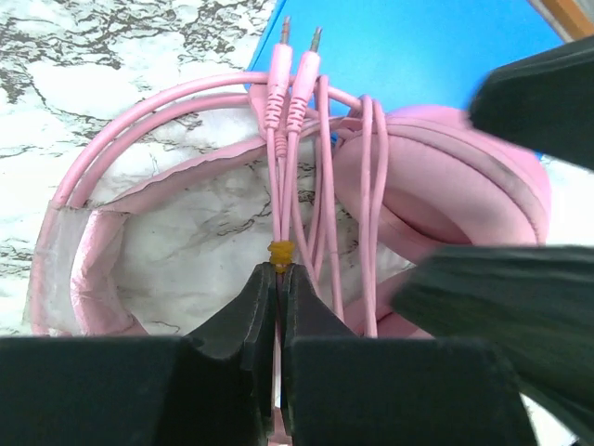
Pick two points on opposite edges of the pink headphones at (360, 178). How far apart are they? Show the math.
Physical size ≈ 19.9 cm
Opposite edges: (64, 178), (547, 179)
Size in the image = √((547 - 64)² + (179 - 178)²) = 483 px
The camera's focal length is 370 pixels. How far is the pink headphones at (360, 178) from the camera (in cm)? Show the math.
Depth = focal length · physical size / size in the image = 370 · 19.9 / 483 = 15.2 cm
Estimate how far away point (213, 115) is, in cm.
18.3
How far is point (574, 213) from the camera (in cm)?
34.9
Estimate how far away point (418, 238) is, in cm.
20.5
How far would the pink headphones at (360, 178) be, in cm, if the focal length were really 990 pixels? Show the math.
Depth = focal length · physical size / size in the image = 990 · 19.9 / 483 = 40.8 cm
